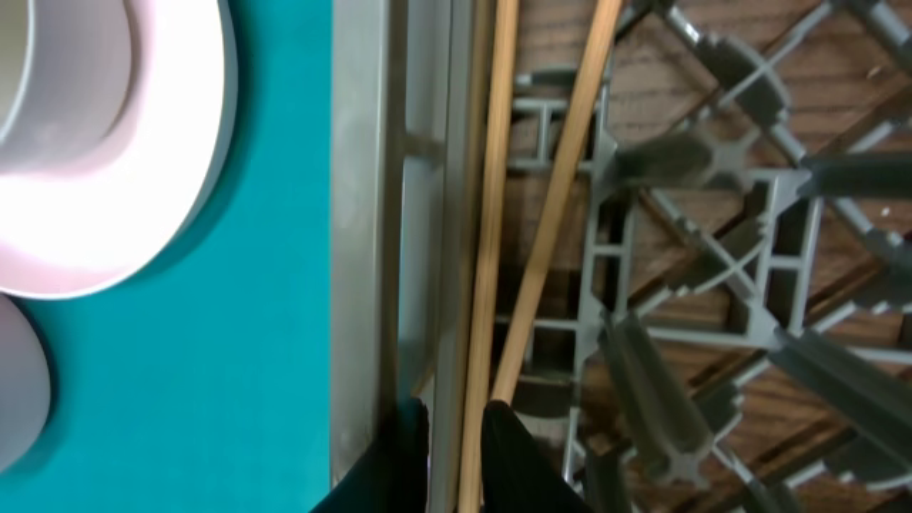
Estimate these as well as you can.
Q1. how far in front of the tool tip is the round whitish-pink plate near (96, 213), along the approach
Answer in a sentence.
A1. The axial distance from the jaws to the round whitish-pink plate near (96, 213) is 113 millimeters.

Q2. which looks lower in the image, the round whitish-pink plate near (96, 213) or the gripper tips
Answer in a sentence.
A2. In the image, the gripper tips appear lower than the round whitish-pink plate near (96, 213).

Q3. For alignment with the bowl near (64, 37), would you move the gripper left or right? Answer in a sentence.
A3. Measured against the claw, the bowl near (64, 37) lies left.

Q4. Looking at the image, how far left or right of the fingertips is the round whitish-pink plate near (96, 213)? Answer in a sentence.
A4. Laterally, the round whitish-pink plate near (96, 213) lies away from the gripper tips by 153 millimeters left.

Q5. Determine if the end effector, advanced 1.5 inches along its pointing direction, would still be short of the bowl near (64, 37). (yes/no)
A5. Yes.

